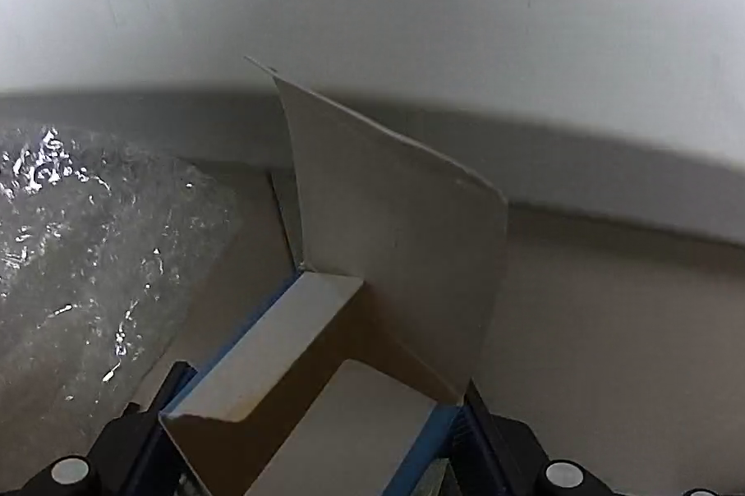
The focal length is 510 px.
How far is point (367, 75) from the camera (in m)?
0.157
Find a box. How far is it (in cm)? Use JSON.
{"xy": [317, 427], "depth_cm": 8.2}
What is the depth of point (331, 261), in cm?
9.8
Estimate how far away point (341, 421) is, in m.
0.083
